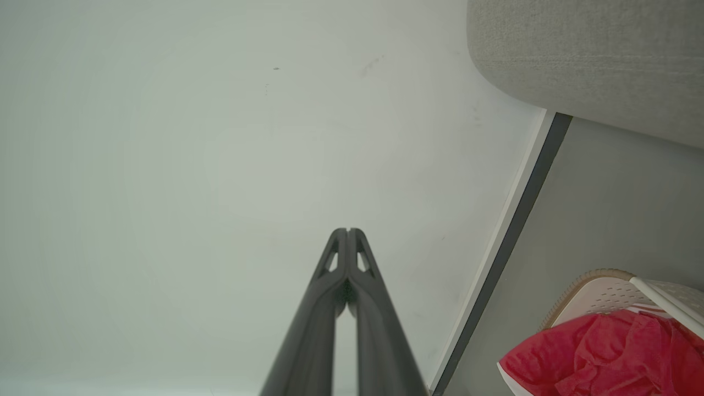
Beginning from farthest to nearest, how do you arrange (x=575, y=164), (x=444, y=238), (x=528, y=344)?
1. (x=444, y=238)
2. (x=575, y=164)
3. (x=528, y=344)

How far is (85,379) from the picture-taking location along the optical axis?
83.8cm

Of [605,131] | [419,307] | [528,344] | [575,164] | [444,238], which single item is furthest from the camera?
[419,307]

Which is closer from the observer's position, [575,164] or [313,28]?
[313,28]

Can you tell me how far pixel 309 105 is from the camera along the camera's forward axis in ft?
1.636

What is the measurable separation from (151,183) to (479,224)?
0.746m

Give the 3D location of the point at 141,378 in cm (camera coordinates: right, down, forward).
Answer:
(-69.8, 53.5, 85.4)

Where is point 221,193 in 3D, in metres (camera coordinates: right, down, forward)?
(-0.276, -0.054, 0.571)

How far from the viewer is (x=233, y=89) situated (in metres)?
0.476

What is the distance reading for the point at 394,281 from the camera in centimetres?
72.6

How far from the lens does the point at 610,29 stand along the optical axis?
0.156m

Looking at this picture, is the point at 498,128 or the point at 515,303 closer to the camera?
the point at 498,128

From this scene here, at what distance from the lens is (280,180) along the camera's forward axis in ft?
1.857

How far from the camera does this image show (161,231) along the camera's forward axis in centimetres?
60.3

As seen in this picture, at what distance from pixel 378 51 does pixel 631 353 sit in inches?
22.67

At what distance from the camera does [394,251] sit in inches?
26.64

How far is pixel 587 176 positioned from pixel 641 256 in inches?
6.92

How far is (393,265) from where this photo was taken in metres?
0.698

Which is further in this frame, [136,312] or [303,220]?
[136,312]

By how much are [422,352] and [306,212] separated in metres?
0.645

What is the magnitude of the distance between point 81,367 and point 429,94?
4.205ft

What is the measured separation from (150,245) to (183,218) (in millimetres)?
120

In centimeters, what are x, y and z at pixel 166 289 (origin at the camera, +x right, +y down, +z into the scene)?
(-47.8, 18.3, 68.3)
